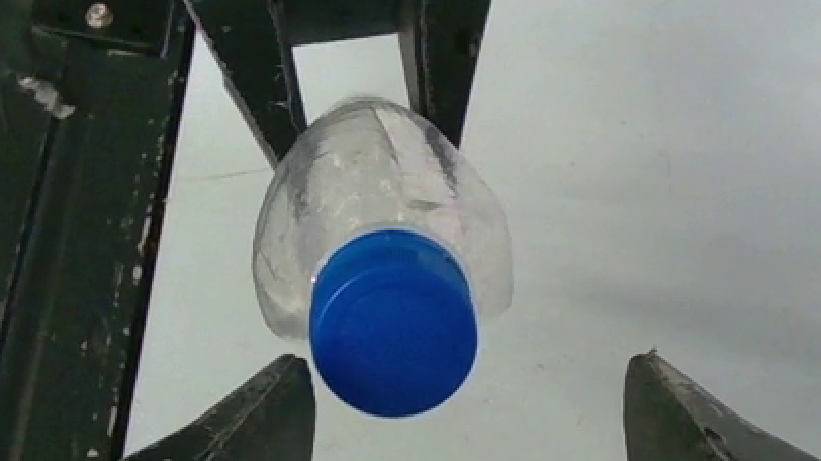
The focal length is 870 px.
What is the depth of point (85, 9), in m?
0.497
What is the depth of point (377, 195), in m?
0.181
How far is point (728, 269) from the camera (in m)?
0.566
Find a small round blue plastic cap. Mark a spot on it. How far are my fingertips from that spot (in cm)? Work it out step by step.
Where the fingertips would meet: at (465, 373), depth ≈ 14.9 cm
Small round blue plastic cap: at (395, 338), depth ≈ 15.0 cm
Ahead = object depth - fingertip depth = 15.0 - 14.9 = 0.1 cm
Right of the fingertips ≈ -1.2 cm
Down from the fingertips ≈ -0.6 cm
Distance = √(ahead² + right² + down²) = √(0.1² + (-1.2)² + (-0.6)²) = 1.3 cm
